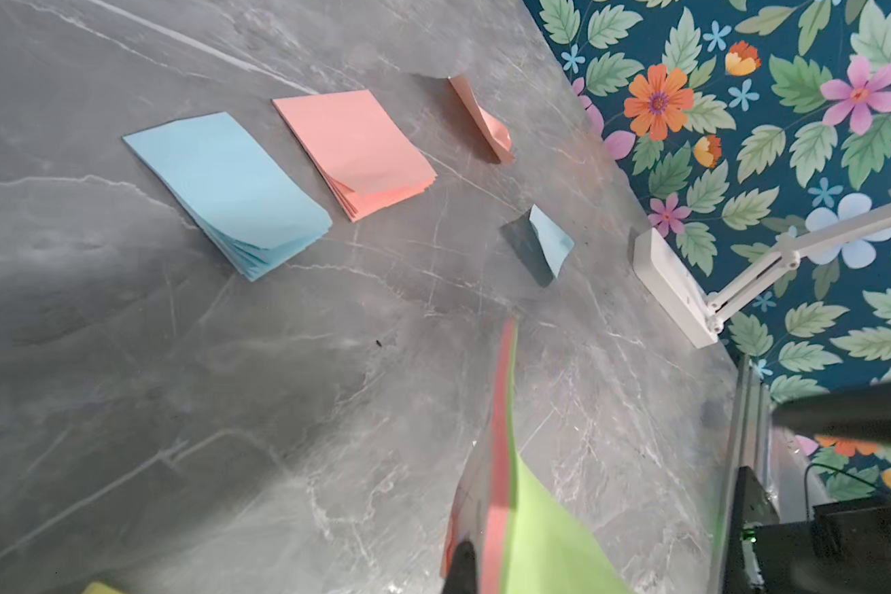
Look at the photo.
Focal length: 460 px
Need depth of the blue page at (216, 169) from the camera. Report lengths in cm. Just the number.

21.1

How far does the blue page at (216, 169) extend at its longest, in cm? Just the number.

7.9

